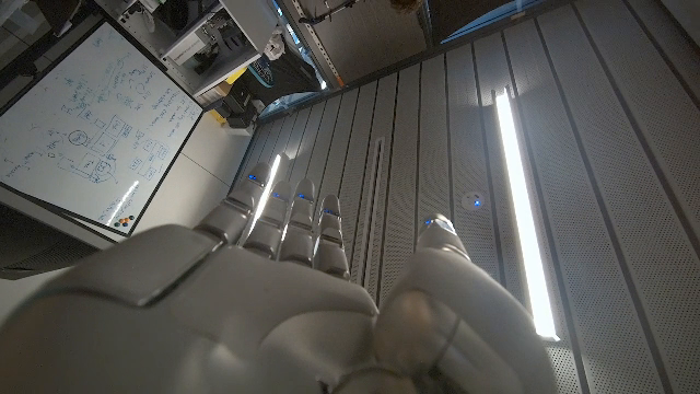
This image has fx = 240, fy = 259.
**Estimate depth: the point at (451, 148). [metres]**
1.51

**How far does the point at (451, 148) sit from the point at (60, 258) (metres)?**
1.66

**what's the real distance the point at (221, 104) to the point at (518, 282)
[metres]**
2.49

**which of the point at (518, 282) and the point at (330, 138) does the camera see from farther away**
point at (330, 138)

